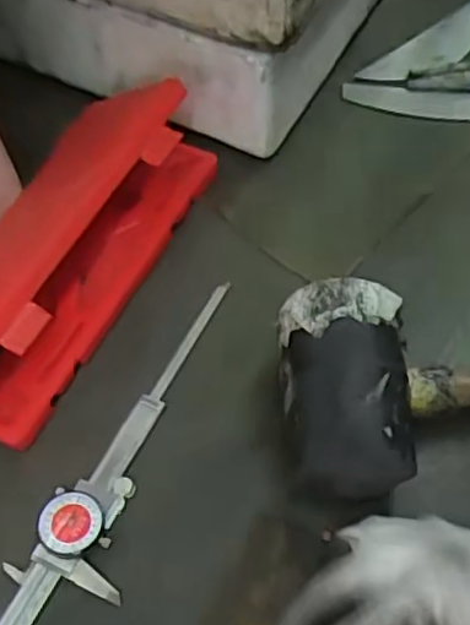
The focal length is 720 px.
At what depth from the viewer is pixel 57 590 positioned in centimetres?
38.7

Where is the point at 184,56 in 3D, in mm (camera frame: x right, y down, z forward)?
(-33, -166, 509)

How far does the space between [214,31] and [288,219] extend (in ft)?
0.417

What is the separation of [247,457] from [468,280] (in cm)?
19.6

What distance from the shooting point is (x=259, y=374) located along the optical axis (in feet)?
1.520

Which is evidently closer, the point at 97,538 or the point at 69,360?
the point at 97,538

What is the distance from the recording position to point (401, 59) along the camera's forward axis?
59.8 centimetres

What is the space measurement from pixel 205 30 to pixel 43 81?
0.190m

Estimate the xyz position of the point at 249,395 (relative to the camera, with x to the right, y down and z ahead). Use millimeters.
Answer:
(9, 54, 455)

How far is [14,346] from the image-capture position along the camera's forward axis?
404 millimetres

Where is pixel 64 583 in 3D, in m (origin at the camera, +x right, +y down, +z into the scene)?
(-0.096, 0.152, 0.388)

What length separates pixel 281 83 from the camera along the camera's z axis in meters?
0.510

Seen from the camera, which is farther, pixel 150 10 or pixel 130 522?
pixel 150 10

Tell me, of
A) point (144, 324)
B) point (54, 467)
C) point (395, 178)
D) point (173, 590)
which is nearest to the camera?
point (173, 590)

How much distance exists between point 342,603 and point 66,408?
21.2 cm

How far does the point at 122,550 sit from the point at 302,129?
0.340 metres

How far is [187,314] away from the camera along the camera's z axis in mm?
492

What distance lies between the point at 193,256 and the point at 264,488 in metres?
0.176

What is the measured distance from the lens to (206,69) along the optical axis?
1.667ft

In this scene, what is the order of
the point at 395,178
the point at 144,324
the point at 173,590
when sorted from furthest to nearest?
the point at 395,178 → the point at 144,324 → the point at 173,590

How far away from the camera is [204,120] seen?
549 mm

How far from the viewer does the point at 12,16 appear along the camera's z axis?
0.569 metres
